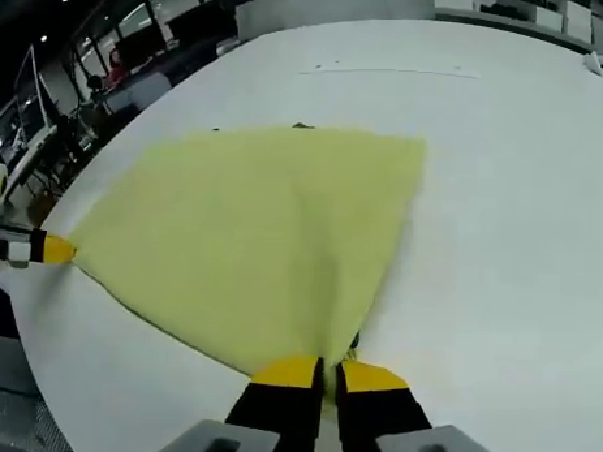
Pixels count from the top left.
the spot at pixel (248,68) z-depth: 0.539 m
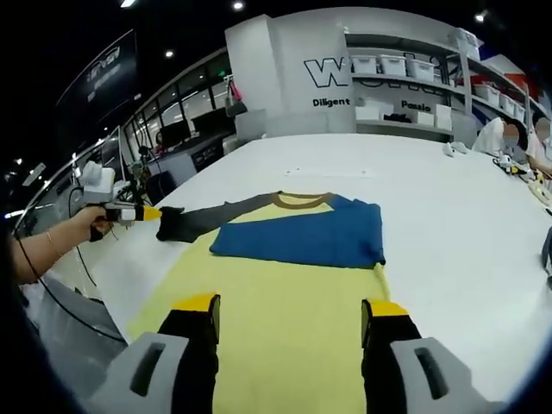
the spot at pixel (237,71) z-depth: 1.936 m
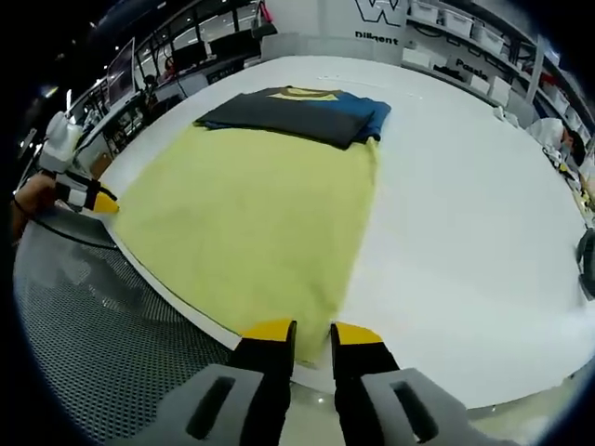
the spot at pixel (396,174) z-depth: 0.190 m
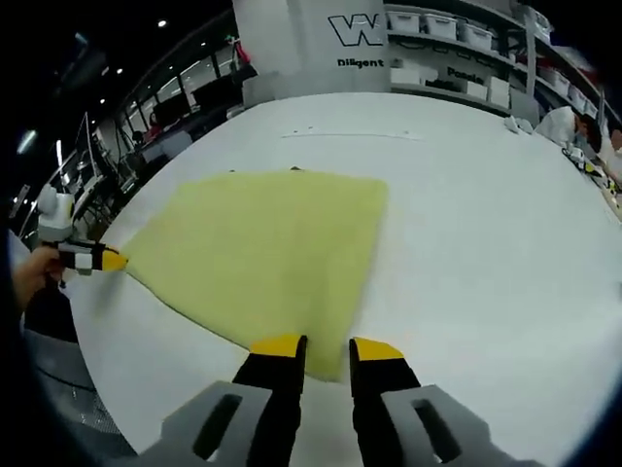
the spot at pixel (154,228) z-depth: 0.248 m
